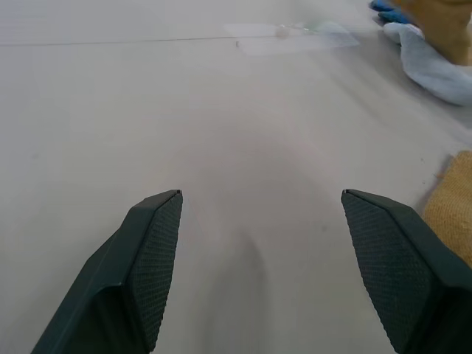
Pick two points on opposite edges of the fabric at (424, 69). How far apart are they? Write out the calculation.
True size ≈ 3.4 cm
Edge pixels: (416, 81), (437, 52)
Size in the image = √((437 - 416)² + (81 - 52)²) = 36 px
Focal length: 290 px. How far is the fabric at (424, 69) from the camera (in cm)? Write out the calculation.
Distance from the camera = focal length × true size / size in the image = 290 × 3.4 / 36 = 27.4 cm
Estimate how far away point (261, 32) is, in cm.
29.4
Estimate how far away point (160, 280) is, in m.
0.076
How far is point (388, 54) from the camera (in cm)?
34.0
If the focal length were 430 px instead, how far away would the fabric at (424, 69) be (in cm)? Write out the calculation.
Distance from the camera = focal length × true size / size in the image = 430 × 3.4 / 36 = 40.6 cm
